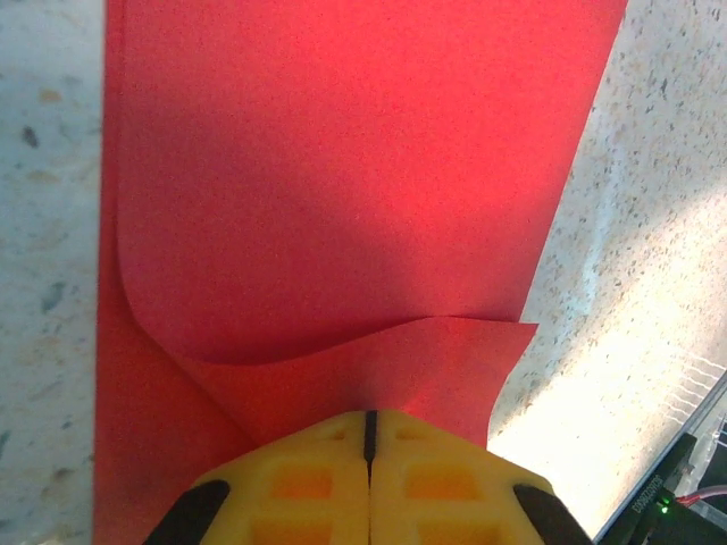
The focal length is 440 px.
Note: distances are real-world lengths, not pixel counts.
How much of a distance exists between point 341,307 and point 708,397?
1.637 ft

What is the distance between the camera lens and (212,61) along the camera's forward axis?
0.052 metres

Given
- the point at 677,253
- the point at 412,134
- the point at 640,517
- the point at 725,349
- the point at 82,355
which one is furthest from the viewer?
the point at 725,349

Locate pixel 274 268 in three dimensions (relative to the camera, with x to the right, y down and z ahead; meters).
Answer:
(-0.013, -0.001, 0.067)

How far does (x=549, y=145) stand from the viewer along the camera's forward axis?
4.06 inches

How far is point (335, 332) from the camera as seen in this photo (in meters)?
0.079

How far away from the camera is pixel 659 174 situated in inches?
6.05

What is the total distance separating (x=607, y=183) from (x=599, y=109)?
0.085 feet

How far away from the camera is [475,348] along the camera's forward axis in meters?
0.111

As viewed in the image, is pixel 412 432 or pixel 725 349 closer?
pixel 412 432

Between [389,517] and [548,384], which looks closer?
[389,517]

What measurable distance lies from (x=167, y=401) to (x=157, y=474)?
12mm

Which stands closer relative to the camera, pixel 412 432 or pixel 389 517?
pixel 389 517

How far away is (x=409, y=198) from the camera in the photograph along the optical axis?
0.261 feet

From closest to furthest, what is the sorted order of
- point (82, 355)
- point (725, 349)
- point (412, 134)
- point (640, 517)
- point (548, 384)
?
point (82, 355), point (412, 134), point (548, 384), point (640, 517), point (725, 349)

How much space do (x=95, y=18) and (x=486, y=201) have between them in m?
0.075

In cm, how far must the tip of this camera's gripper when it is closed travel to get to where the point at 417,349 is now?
2.1

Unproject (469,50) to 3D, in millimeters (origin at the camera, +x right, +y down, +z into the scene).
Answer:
(19, -39, 77)

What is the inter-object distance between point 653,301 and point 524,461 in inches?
3.95

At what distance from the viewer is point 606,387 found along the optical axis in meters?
0.198

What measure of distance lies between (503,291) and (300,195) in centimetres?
6.7

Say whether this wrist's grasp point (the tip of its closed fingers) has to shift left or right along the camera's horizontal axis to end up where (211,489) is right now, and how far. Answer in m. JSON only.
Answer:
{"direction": "left", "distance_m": 0.022}

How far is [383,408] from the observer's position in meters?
0.094

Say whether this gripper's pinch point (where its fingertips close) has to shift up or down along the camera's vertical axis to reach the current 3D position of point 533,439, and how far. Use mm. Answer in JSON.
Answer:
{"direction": "down", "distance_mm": 27}

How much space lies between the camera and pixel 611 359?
0.189 meters

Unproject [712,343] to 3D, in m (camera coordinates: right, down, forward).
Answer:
(0.275, 0.056, 0.345)

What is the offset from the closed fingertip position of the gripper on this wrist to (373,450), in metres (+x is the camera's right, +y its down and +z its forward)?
(0.000, -0.005, -0.022)
